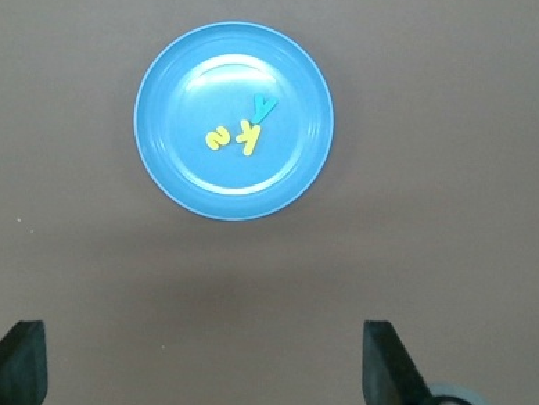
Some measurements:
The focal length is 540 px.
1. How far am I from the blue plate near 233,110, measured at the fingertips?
~15.5 inches
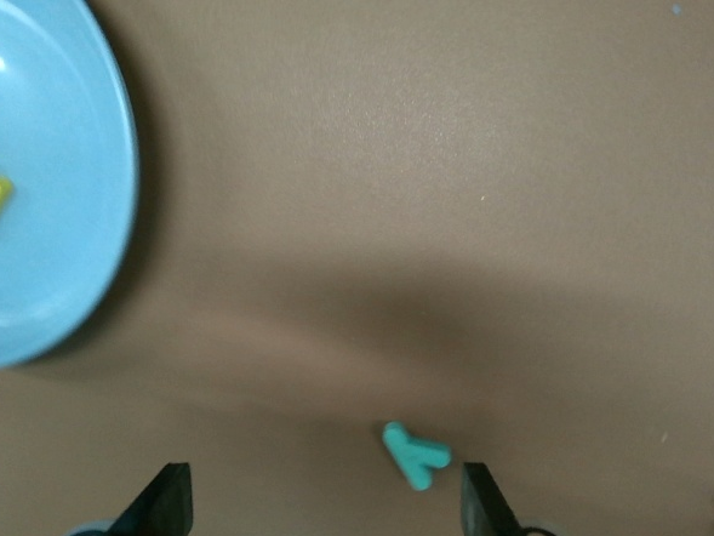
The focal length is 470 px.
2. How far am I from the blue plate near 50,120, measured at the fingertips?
~7.6 inches
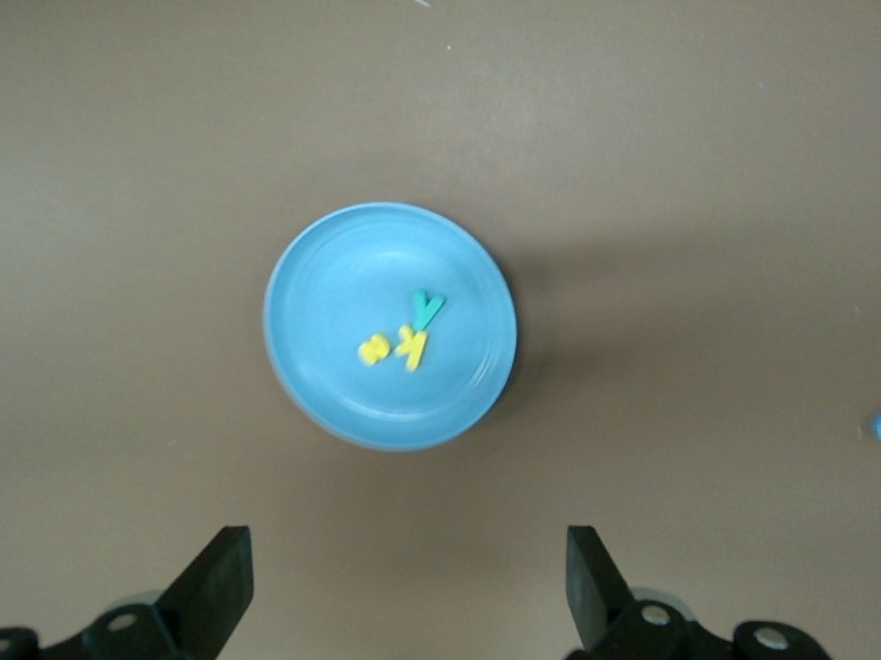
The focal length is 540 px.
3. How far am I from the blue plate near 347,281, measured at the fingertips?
~11.3 inches
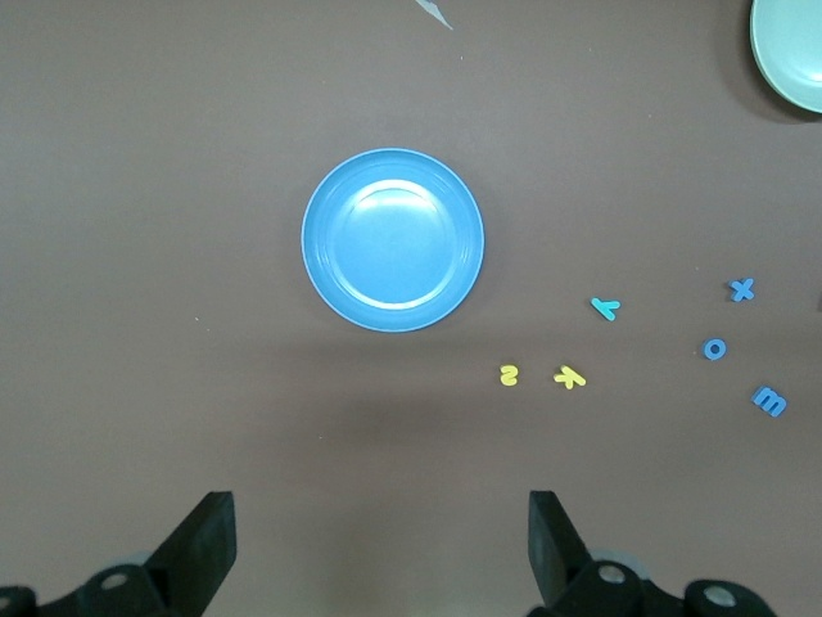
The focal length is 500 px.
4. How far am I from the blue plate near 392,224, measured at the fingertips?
~16.6 inches
